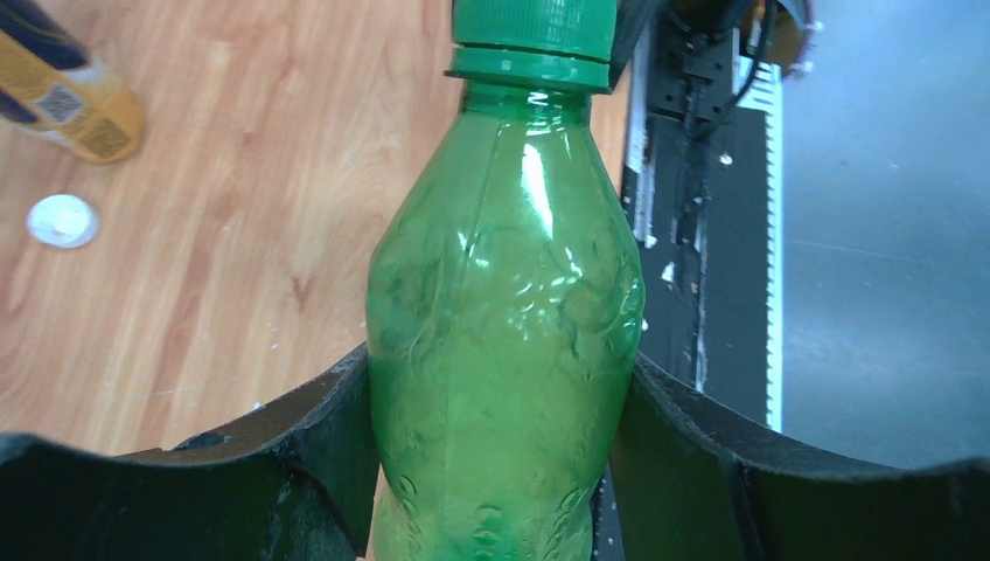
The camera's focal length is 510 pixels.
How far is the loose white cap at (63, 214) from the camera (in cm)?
30.2
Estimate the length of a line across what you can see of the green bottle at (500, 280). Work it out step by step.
True size ≈ 5.8 cm
Edge pixels: (368, 280), (642, 280)
Size in pixels = 642 − 368 = 274 px
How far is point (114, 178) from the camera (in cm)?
31.3
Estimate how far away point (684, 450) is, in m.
0.082
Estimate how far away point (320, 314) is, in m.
0.317
